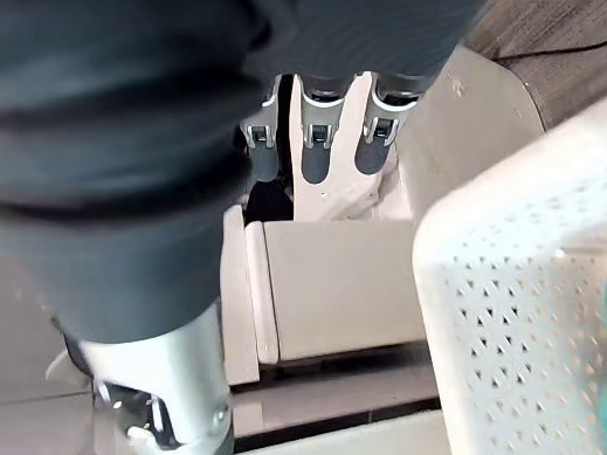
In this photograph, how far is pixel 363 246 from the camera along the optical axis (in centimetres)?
40.8

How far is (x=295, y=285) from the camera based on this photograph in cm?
36.7

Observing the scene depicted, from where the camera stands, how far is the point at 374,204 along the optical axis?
489 millimetres

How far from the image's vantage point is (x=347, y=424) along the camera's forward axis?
0.763 feet

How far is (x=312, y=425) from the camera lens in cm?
23.2

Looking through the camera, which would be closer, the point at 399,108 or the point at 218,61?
the point at 218,61

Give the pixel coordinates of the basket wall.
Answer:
(533, 295)

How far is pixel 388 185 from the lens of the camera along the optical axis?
46.7cm

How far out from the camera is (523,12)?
2.212ft

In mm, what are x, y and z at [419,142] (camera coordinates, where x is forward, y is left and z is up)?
(477, -158, 117)

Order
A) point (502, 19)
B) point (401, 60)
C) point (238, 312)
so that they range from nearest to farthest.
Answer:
point (401, 60) < point (238, 312) < point (502, 19)

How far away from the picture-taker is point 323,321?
0.364 metres

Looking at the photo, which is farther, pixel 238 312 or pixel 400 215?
pixel 400 215

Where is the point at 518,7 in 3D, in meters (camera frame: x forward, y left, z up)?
(0.684, -0.426, 0.436)

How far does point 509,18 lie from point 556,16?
4.18 inches

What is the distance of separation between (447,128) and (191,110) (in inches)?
20.89

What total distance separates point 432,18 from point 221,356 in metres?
0.073
